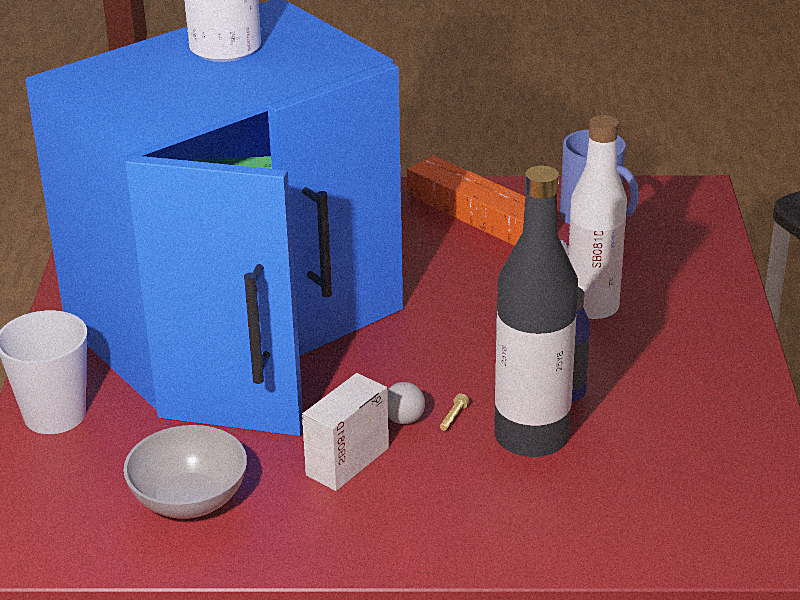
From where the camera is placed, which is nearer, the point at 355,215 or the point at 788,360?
the point at 355,215

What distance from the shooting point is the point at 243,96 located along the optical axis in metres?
1.590

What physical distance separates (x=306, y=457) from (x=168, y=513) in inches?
5.85

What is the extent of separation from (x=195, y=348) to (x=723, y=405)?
544mm

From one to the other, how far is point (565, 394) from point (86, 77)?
57.8 cm

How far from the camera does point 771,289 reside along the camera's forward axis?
265.6 cm

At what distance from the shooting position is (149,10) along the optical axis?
4359 millimetres

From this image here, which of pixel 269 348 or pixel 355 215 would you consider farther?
pixel 355 215

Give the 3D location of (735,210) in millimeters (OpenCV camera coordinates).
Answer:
(413, -110, 1980)

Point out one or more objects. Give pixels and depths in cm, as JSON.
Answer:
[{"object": "bottle", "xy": [536, 329], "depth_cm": 151.0}, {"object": "ball", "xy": [405, 402], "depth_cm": 161.6}]

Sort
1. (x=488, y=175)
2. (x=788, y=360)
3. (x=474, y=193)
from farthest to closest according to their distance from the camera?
(x=488, y=175), (x=788, y=360), (x=474, y=193)

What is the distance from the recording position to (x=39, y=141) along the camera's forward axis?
1659 millimetres

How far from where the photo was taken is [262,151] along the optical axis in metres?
1.867

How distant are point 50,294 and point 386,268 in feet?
1.304

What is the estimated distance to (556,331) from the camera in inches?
59.67

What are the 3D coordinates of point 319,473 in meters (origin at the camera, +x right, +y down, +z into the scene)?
(-0.078, 0.168, 1.563)

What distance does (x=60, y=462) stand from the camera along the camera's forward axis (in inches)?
63.07

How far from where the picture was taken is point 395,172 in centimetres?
170.6
